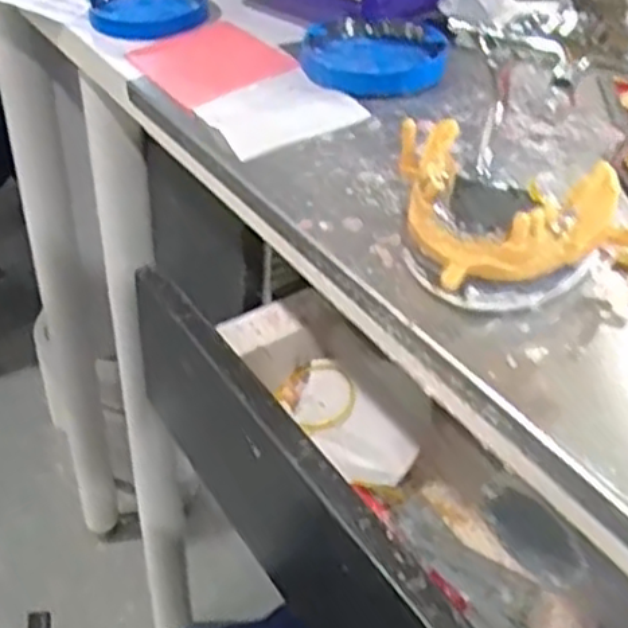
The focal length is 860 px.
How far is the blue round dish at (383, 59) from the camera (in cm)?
47.7
